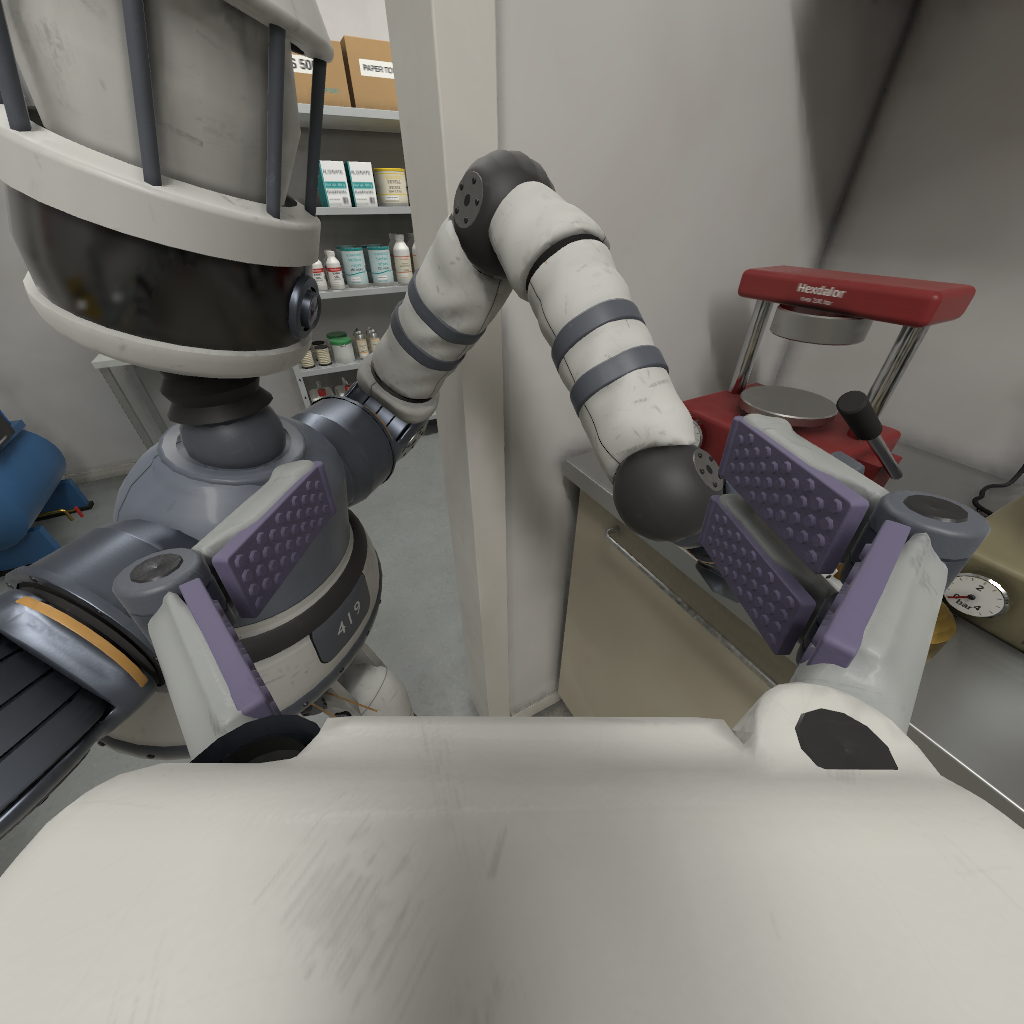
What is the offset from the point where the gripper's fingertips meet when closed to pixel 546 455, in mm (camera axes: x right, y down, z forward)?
(60, -94, 620)

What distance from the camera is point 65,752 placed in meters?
0.22

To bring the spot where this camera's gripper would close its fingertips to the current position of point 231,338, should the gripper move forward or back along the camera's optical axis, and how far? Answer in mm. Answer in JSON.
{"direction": "forward", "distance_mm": 113}

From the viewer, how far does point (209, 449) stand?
303 millimetres

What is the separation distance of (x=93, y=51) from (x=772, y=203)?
2.856 ft

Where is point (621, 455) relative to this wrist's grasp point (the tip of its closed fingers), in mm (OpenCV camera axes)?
(70, -29, 142)

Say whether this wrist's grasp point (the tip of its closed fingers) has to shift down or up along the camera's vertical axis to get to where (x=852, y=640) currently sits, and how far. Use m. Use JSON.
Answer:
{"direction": "down", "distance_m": 0.024}

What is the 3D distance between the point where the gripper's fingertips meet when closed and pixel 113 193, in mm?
232

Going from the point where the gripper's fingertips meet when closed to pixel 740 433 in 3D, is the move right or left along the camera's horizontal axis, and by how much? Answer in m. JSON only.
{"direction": "right", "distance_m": 0.060}

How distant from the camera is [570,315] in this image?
10.96 inches

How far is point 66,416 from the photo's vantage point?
2202 mm

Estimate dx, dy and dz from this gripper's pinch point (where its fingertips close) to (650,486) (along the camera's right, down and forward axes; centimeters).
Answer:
(8.2, -0.7, 12.1)

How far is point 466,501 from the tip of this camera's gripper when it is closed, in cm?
60.9

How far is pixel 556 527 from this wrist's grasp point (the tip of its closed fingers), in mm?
748

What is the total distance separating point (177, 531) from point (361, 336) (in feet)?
7.73

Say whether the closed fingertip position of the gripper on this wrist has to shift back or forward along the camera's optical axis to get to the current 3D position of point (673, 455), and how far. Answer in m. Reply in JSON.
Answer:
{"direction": "forward", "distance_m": 0.120}

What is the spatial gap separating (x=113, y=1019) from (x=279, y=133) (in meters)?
0.30

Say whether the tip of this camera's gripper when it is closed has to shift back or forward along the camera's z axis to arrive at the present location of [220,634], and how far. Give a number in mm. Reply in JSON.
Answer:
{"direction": "back", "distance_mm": 61}

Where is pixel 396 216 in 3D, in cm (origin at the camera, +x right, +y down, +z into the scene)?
(-68.1, -174.4, 242.8)

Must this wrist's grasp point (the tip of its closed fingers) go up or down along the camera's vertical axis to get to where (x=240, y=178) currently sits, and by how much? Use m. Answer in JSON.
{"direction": "up", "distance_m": 0.166}
